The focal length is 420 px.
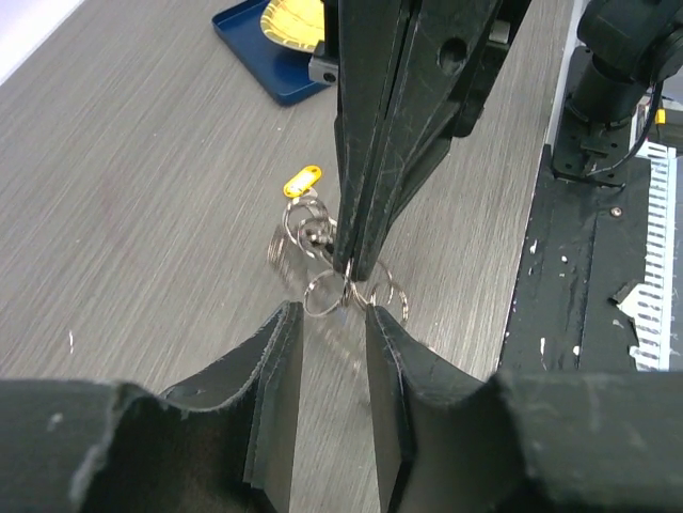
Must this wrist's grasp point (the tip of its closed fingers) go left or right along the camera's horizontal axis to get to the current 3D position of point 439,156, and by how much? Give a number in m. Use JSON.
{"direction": "right", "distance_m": 0.046}

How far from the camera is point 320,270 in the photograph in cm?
40.2

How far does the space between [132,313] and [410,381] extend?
1.262 feet

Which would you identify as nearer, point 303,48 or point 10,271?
point 10,271

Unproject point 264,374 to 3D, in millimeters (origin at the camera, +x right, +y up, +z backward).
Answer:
(-16, -23, -83)

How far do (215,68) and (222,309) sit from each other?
33.6 cm

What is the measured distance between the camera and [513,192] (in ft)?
1.390

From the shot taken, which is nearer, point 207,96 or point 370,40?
point 370,40

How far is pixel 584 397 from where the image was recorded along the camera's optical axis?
33 millimetres

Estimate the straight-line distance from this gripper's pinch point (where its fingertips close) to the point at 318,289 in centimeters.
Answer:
24.4

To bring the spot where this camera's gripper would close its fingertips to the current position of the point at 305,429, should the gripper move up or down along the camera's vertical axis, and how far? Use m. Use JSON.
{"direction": "down", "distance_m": 0.120}

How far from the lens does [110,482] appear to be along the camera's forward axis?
31 mm

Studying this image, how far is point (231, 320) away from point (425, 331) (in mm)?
176

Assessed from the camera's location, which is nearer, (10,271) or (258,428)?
(258,428)

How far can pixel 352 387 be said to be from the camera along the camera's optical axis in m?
0.351

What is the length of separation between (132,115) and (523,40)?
49.9 centimetres

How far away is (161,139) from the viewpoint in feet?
1.625

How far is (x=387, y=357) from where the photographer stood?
9.3 cm

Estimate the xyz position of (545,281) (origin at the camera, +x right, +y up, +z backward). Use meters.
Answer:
(0.185, -0.021, -0.379)

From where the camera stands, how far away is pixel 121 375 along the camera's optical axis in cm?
37.0

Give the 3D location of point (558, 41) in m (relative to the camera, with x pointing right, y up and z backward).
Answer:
(0.270, 0.272, -0.518)

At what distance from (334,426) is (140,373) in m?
0.180

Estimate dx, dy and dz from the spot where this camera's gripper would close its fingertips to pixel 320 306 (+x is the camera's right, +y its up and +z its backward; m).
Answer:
(-0.017, -0.025, -0.235)

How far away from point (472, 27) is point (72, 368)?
0.417m

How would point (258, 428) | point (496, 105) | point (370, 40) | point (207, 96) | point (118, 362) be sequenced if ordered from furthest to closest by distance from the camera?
point (207, 96)
point (496, 105)
point (118, 362)
point (370, 40)
point (258, 428)

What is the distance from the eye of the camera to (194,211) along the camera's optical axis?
44.4cm

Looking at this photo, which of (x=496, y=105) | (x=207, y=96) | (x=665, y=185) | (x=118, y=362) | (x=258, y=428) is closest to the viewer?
(x=258, y=428)
